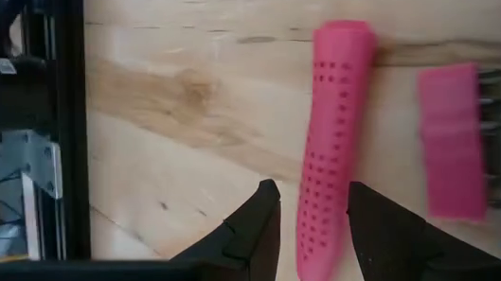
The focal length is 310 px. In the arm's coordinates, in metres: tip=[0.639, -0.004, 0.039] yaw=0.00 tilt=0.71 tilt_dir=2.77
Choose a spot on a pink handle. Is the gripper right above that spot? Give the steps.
Pink handle: pixel (330, 149)
Going straight down, the gripper lands at: (337, 188)
Offset right in the image ≈ -0.003 m
Offset up in the image ≈ 0.016 m
Image right, in the arm's axes = (cos(yaw), sin(yaw)) = (cos(0.00), sin(0.00)) = (1.000, 0.000)
Image up, in the arm's axes = (-sin(yaw), cos(yaw)) = (0.000, 1.000)
Move = offset right × image right + offset up × image up = -0.003 × (1.000, 0.000) + 0.016 × (0.000, 1.000) = (-0.003, 0.016) m
New position = tip + move = (0.639, -0.004) + (-0.003, 0.016) = (0.636, 0.012) m
Length of the move = √((-0.003)² + 0.016²) = 0.016 m
Lined up (within 0.02 m)? 0.016 < 0.02, so yes
